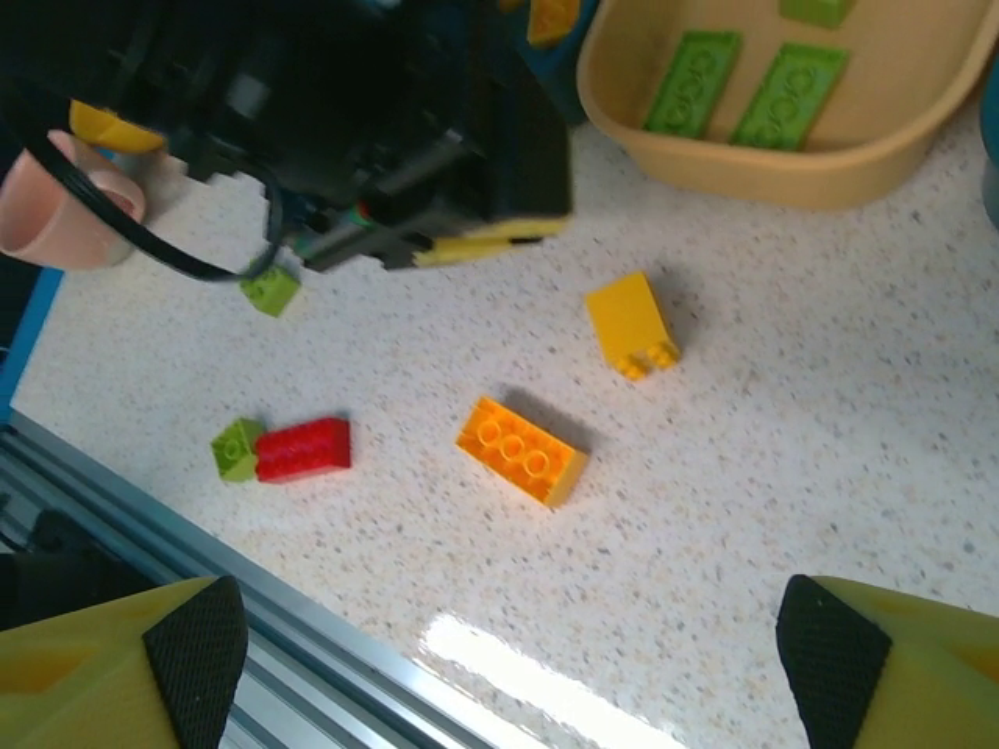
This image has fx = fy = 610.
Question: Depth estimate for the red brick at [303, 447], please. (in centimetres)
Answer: 38.4 centimetres

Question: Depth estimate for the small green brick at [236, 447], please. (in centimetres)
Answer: 41.1 centimetres

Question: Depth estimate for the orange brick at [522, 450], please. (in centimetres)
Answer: 31.1 centimetres

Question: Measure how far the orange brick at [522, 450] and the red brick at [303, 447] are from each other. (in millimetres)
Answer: 153 millimetres

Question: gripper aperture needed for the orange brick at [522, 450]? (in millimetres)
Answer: 31 millimetres

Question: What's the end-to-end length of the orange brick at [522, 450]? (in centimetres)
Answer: 6.7 centimetres

